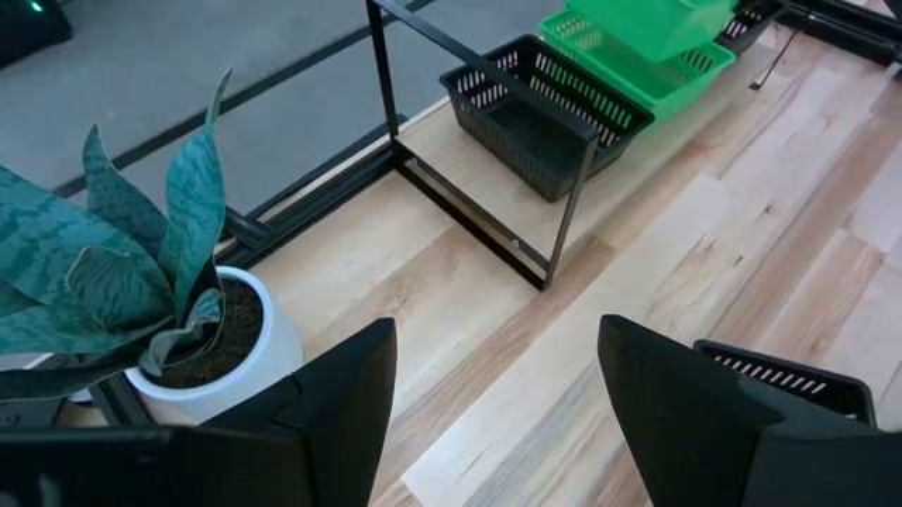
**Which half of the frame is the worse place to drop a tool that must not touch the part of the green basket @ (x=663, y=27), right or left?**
Right

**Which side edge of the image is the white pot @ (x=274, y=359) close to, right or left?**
Left

